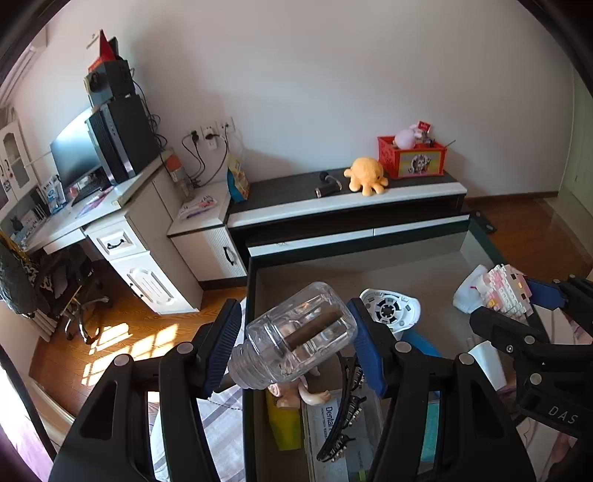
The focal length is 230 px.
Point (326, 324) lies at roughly 9.0 centimetres from the camera.
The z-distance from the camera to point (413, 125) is 95.9 centimetres.
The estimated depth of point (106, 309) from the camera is 119.9 centimetres.
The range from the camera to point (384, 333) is 8.0 centimetres.
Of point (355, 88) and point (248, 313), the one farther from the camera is point (355, 88).
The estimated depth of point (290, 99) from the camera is 92.5 centimetres.
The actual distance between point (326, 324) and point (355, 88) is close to 116.0 centimetres.
